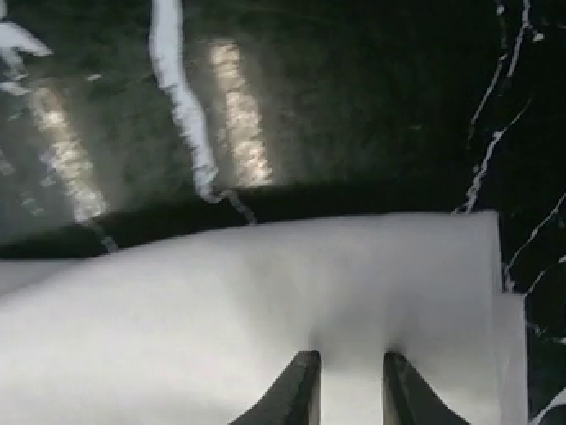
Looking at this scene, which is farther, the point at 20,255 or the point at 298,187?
the point at 20,255

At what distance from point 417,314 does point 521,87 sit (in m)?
0.05

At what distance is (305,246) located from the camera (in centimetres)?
14.1

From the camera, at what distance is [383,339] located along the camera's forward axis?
0.14 meters

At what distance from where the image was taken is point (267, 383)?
159mm

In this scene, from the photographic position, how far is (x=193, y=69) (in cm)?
13.8

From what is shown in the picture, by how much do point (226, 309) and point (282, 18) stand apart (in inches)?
2.58

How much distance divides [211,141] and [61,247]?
54mm

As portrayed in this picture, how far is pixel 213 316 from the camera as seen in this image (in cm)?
15.3

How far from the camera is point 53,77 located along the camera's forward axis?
0.15 m

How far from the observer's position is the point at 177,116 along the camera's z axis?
0.14m

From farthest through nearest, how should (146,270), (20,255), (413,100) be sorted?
(20,255) → (146,270) → (413,100)

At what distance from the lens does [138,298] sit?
15.7 centimetres

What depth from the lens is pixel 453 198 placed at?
13.3 cm

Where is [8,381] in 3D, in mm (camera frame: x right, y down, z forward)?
(-74, 46, 179)

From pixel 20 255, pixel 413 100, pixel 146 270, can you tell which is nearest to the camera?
pixel 413 100

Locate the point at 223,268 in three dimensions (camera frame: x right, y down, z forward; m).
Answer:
(-0.013, 0.013, 0.147)

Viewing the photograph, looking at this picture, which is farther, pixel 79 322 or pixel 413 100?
pixel 79 322

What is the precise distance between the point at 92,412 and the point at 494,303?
0.11 m

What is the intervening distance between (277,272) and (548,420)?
78 mm

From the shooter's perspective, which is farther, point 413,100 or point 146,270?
point 146,270

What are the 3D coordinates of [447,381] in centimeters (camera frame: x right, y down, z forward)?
(3.9, 4.0, 14.5)

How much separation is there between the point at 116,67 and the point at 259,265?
0.05m
